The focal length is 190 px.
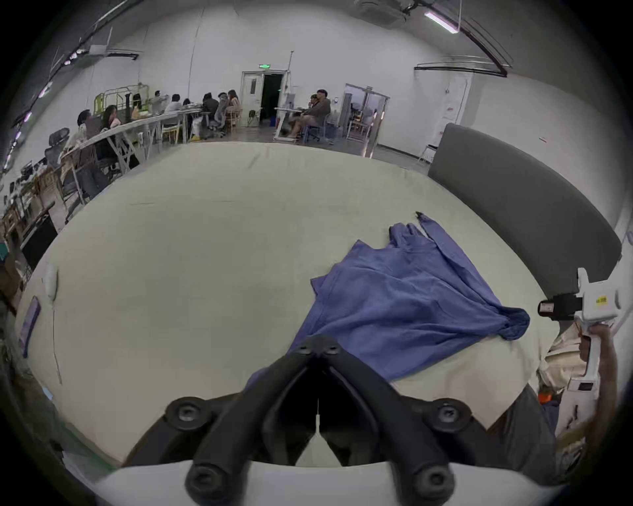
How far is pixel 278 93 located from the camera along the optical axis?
470.9cm

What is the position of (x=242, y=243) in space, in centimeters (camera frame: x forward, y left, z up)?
(34.6, 14.4, 1.9)

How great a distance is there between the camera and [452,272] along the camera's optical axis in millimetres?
362

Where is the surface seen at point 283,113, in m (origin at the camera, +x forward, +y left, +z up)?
(3.283, 0.730, 3.017)

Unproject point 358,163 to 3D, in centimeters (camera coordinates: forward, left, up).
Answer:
(101.8, -24.9, 53.9)

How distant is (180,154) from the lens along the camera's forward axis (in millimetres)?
780

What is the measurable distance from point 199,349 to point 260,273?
0.508 feet

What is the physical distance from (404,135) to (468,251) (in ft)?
25.533

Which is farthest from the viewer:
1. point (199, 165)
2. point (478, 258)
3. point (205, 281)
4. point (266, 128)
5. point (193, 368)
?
point (266, 128)

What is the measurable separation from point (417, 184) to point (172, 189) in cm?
118.5

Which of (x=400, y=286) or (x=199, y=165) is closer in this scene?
(x=400, y=286)

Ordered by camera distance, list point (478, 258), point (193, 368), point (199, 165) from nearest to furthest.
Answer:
point (193, 368) → point (478, 258) → point (199, 165)

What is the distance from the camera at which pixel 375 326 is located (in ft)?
0.818

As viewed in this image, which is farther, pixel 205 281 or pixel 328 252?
pixel 328 252

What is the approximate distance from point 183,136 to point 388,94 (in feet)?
22.174

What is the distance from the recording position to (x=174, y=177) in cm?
54.2

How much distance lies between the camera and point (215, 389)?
0.159 meters

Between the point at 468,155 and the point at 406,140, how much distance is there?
708.2 centimetres

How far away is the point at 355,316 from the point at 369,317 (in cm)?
2.0

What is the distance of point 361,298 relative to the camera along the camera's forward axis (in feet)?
0.916

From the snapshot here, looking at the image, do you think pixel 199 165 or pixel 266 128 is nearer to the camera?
pixel 199 165

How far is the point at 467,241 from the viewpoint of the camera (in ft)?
1.833

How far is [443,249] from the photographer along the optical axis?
41.8cm
